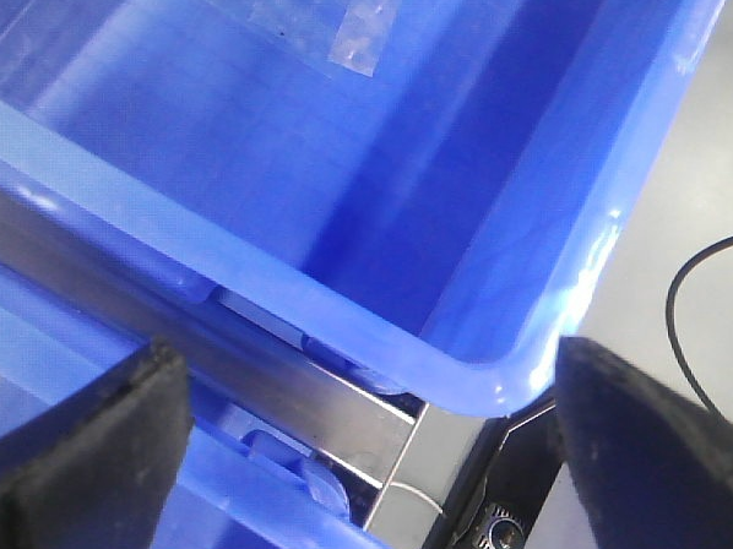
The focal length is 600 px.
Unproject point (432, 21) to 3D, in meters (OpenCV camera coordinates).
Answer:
(0.044, -0.170, 0.397)

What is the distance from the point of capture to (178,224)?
183 millimetres

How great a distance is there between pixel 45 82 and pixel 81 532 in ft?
1.105

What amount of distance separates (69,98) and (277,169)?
0.124m

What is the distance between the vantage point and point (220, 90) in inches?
14.40

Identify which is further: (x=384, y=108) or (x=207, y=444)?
(x=384, y=108)

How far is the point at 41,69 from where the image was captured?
1.127 feet

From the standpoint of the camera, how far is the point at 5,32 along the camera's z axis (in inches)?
13.74

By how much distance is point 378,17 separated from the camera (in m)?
0.393

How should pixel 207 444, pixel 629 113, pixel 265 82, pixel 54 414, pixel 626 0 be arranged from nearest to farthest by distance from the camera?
1. pixel 54 414
2. pixel 207 444
3. pixel 629 113
4. pixel 626 0
5. pixel 265 82

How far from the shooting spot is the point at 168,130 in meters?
0.350

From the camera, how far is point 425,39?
0.394m

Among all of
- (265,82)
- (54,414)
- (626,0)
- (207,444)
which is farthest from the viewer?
(265,82)

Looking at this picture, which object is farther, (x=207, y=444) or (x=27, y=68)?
(x=27, y=68)

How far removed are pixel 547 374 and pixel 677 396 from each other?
100 millimetres

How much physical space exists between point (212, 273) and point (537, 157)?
0.213 metres

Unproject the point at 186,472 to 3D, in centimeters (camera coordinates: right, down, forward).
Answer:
(-5.0, 5.5, 17.1)

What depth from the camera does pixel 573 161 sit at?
24.7 cm

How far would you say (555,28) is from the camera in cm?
40.2

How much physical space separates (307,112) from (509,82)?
0.135 metres

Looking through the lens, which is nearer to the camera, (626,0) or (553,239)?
(553,239)

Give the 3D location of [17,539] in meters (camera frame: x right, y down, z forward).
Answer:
(-0.036, 0.028, 0.064)

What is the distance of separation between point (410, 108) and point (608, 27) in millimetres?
123
